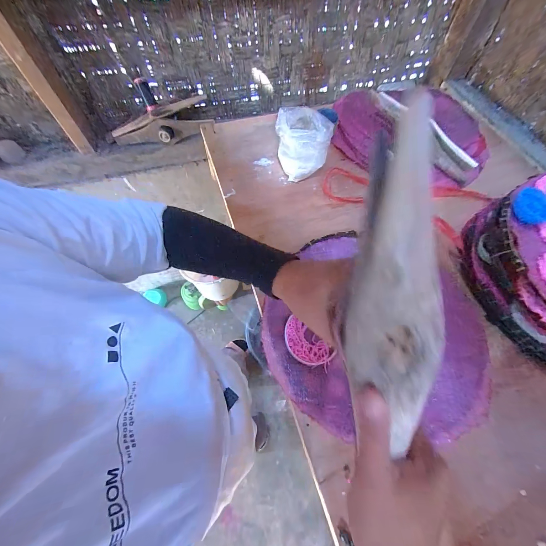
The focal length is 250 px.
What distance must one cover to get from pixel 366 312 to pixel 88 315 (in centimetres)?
23.3

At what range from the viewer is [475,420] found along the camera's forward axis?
13.32 inches

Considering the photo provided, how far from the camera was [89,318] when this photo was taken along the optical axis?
0.727ft

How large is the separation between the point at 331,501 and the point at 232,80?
40.13 inches

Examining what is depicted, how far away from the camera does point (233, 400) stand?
15.89 inches

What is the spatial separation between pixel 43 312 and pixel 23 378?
49 mm

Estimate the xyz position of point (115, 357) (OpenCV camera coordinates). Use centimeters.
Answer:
(-14.3, 7.6, 22.7)

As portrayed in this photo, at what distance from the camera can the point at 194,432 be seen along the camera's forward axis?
24.0 cm

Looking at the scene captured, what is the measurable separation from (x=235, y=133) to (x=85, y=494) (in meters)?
0.680

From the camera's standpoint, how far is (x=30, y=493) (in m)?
0.141

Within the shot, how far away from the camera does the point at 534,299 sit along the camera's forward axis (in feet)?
1.172

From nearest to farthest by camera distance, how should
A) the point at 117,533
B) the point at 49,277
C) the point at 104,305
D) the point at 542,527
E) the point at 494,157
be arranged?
the point at 117,533 < the point at 49,277 < the point at 104,305 < the point at 542,527 < the point at 494,157

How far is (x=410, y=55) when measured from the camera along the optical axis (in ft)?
2.762

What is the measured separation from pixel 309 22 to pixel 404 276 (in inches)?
34.68

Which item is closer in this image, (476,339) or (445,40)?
(476,339)

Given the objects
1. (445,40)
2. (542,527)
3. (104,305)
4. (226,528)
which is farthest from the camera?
(226,528)

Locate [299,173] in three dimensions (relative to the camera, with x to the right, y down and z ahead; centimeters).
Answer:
(5.7, -21.7, 54.5)

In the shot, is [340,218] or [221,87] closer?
[340,218]

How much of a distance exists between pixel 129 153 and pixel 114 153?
0.048 m

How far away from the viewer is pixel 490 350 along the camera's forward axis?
1.323ft

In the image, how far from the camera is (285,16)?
691 mm

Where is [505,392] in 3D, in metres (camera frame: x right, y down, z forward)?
(0.352, 0.182, 0.381)
